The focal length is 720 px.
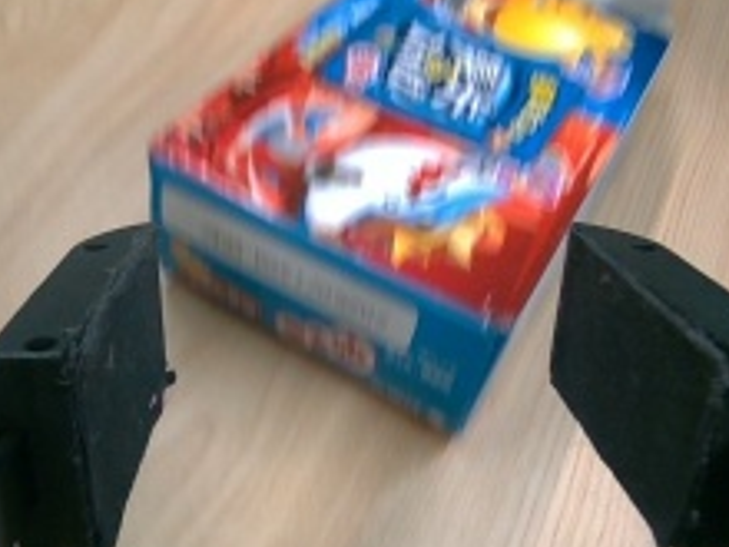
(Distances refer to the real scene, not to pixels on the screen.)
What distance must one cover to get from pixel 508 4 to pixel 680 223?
0.09m

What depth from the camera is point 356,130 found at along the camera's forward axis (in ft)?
0.58

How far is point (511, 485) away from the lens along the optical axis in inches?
6.76

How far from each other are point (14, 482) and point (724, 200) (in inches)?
9.93

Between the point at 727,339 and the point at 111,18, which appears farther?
the point at 111,18

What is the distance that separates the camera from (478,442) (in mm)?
178

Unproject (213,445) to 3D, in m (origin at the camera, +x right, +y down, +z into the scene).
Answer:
(-0.035, 0.040, 0.165)

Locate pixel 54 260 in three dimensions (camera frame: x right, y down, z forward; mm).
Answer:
(-85, -4, 191)

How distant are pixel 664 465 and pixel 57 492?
0.07m

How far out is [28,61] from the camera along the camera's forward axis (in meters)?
0.24

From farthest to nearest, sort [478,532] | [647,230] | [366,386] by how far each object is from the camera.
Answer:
[647,230] > [366,386] > [478,532]

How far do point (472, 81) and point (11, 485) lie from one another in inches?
6.38

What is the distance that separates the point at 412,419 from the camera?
17.9 cm

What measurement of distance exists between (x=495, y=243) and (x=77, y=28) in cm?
19.0

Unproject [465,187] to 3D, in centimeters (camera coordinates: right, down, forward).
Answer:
(2.3, -2.0, 17.0)

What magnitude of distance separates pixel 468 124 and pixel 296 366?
0.08 metres

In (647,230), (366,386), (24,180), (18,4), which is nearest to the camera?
(366,386)

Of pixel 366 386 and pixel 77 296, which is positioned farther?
pixel 366 386

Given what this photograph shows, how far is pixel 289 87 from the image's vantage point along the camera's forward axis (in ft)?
0.61

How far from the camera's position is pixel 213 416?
170 mm

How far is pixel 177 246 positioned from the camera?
17.8 centimetres

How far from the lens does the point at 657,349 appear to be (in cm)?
8.7

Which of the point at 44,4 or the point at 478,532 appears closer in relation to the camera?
the point at 478,532
